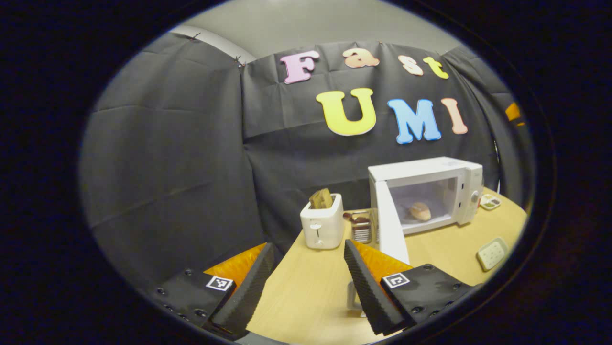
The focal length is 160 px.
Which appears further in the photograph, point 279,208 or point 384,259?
point 279,208

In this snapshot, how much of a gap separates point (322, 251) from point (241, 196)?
54.2 centimetres

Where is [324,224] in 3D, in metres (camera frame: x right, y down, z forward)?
(0.067, 0.186, 0.486)

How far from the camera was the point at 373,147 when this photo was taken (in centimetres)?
80.3

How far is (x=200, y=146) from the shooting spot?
60.3cm

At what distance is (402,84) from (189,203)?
1.462 m

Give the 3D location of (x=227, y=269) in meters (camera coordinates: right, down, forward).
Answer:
(-0.058, 0.079, 0.083)

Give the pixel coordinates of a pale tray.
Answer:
(492, 253)

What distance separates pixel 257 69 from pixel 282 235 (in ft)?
4.757

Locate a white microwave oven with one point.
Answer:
(430, 184)

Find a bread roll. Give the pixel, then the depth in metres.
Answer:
(420, 211), 0.500 metres

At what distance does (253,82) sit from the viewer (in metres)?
0.888

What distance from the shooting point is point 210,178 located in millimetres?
639

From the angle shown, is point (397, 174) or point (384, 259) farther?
point (397, 174)

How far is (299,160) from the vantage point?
0.879 metres

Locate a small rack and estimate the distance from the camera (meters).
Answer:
[362,227], 0.507 meters

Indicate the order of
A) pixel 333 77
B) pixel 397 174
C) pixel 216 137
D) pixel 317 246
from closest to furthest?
pixel 397 174 → pixel 317 246 → pixel 216 137 → pixel 333 77

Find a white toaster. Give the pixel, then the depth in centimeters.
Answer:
[322,223], 48.6 centimeters

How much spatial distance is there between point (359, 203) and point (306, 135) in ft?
1.797

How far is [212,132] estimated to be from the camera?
0.663 meters

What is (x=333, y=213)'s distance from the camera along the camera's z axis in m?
0.486

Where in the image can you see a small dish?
(490, 202)

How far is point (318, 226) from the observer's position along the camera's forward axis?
486 millimetres
